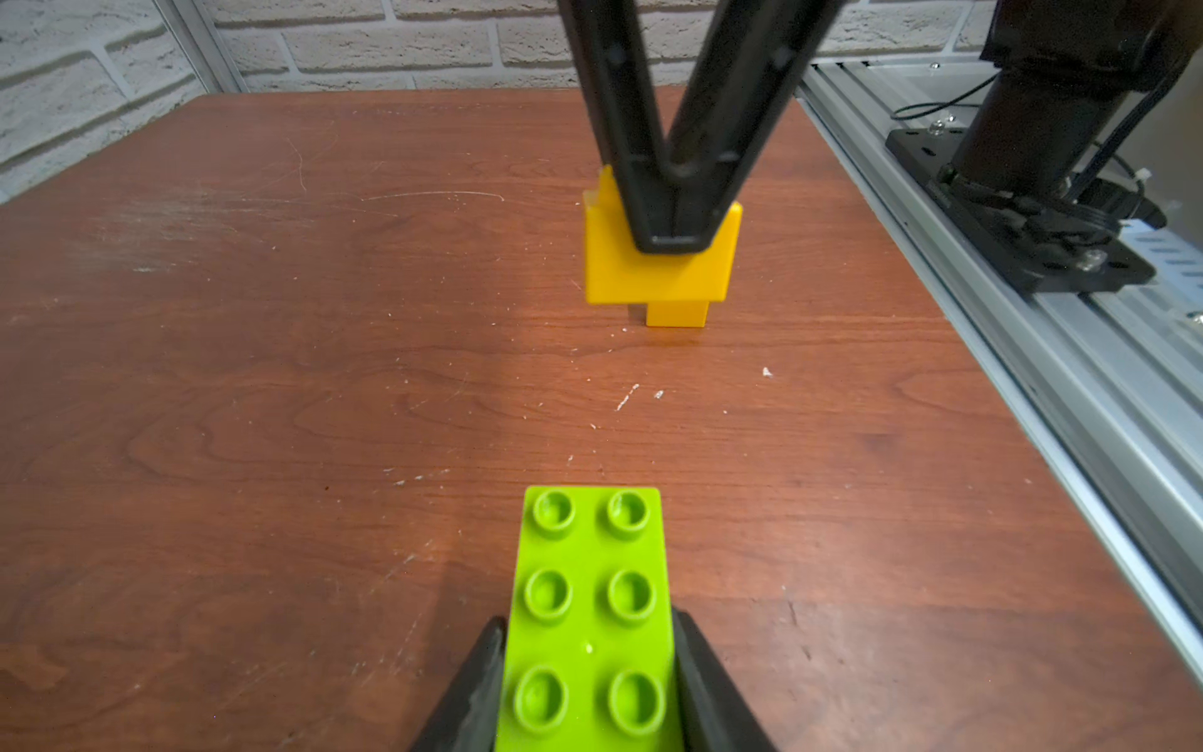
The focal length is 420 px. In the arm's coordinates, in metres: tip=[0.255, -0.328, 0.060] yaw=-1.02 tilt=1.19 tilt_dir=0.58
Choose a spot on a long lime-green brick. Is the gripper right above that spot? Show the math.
Long lime-green brick: pixel (588, 605)
Going straight down, the gripper lands at: (593, 626)
Error right in the image ≈ 0.000 m
Error up in the image ≈ 0.001 m
Image right, in the arm's axes = (cos(yaw), sin(yaw)) = (cos(-1.02), sin(-1.02)) = (0.523, -0.852)
Image up, in the arm's axes = (-sin(yaw), cos(yaw)) = (0.852, 0.523)
Move = error right × image right + error up × image up = 0.000 × (0.523, -0.852) + 0.001 × (0.852, 0.523) = (0.001, 0.001) m
Target = tip + move = (0.255, -0.328) + (0.001, 0.001) = (0.256, -0.327) m
Distance to move = √(0.001² + 0.001²) = 0.001 m
Lined up (within 0.02 m)? 0.001 < 0.02, so yes
